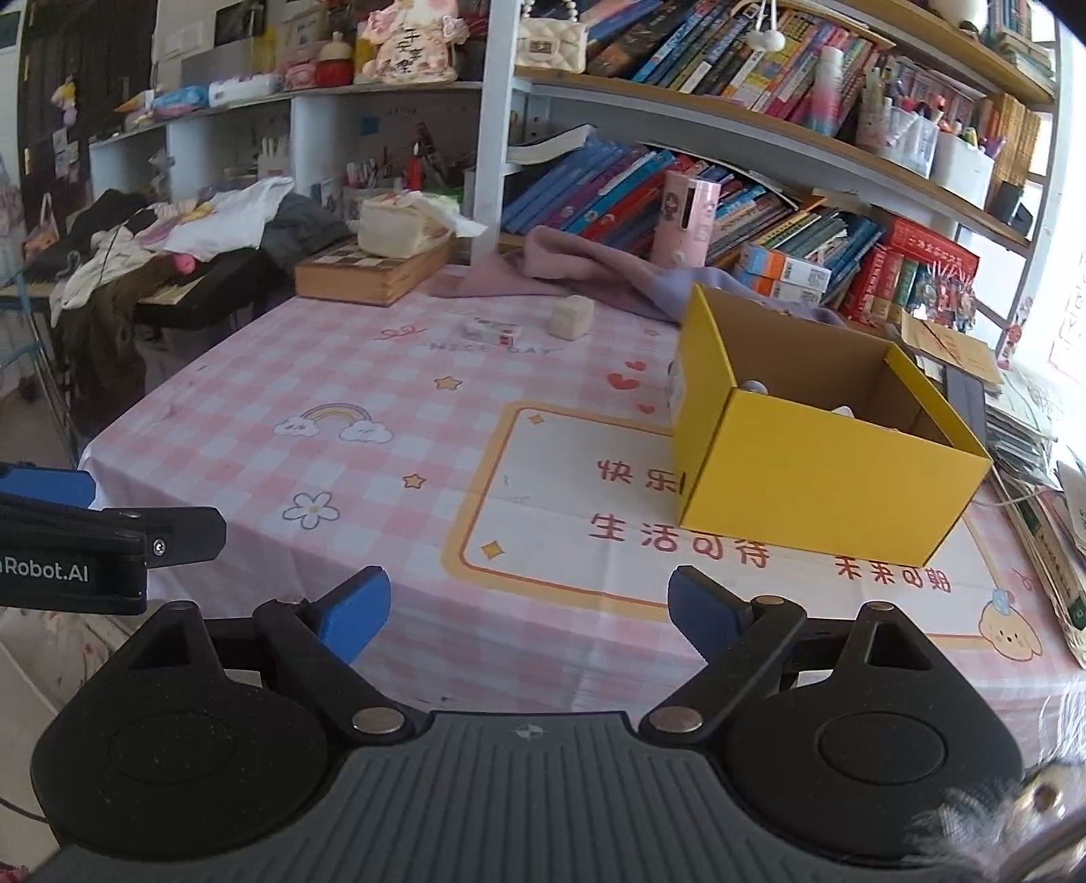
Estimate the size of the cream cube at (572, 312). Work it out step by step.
Physical span ≈ 5.5 cm
Opposite edges: (566, 340), (577, 295)
Span in pixels = √((577 - 566)² + (340 - 295)²) = 46 px
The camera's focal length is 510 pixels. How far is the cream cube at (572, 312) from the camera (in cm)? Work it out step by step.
Depth = focal length × physical span / span in pixels = 510 × 5.5 / 46 = 61.0 cm
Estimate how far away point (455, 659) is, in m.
0.317
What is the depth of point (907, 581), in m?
0.319
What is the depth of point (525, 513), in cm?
34.7
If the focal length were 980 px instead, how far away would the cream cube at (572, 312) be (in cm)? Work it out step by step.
Depth = focal length × physical span / span in pixels = 980 × 5.5 / 46 = 117.2 cm
